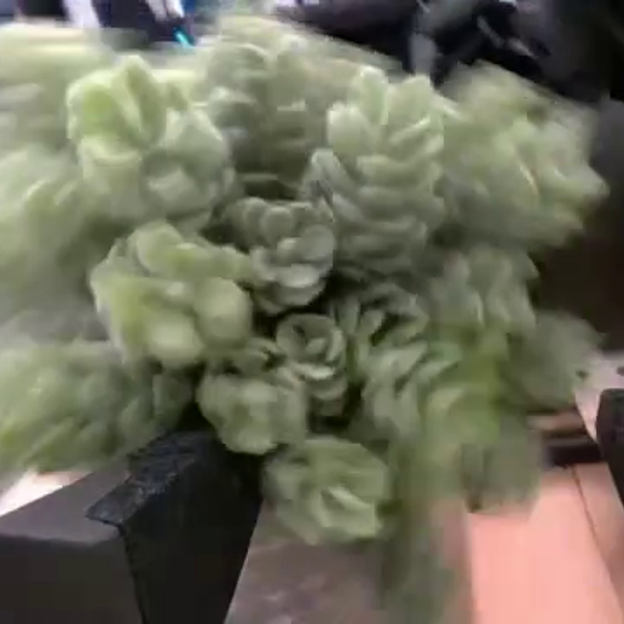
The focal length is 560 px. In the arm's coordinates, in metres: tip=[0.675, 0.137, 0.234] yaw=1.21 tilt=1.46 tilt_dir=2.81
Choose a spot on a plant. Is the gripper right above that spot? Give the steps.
Plant: pixel (240, 226)
Going straight down, the gripper lands at: (444, 415)
Error right in the image ≈ -0.025 m
Error up in the image ≈ -0.005 m (measured parallel to the ground, though from here the point appears above the landing spot)
Image right, in the arm's axes = (cos(yaw), sin(yaw)) = (cos(1.21), sin(1.21)) = (0.353, 0.936)
Image up, in the arm's axes = (-sin(yaw), cos(yaw)) = (-0.936, 0.353)
Move = error right × image right + error up × image up = -0.025 × (0.353, 0.936) + (-0.005) × (-0.936, 0.353) = (-0.004, -0.025) m
New position = tip + move = (0.675, 0.137) + (-0.004, -0.025) = (0.671, 0.112) m
Length of the move = √((-0.004)² + (-0.025)²) = 0.025 m
Lined up (within 0.02 m)? 0.025 ≥ 0.02, so no
